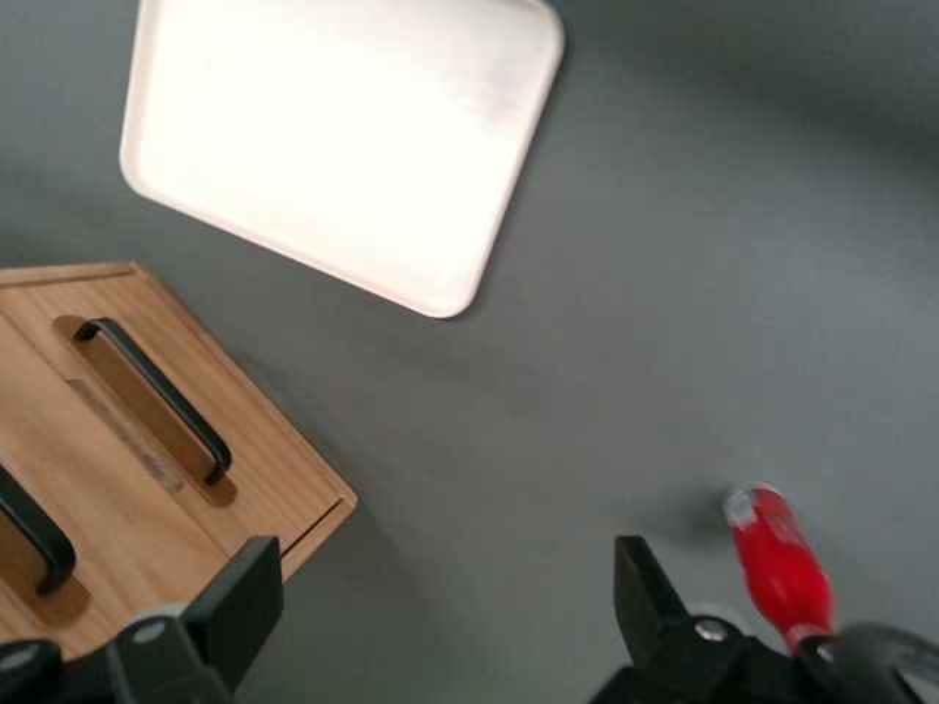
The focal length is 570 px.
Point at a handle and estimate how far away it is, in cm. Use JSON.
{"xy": [56, 550], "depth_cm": 31.9}
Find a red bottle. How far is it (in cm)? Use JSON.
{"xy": [787, 583], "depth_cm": 37.2}
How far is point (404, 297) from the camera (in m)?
0.527
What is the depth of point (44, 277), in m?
0.489
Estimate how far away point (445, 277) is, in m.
0.513
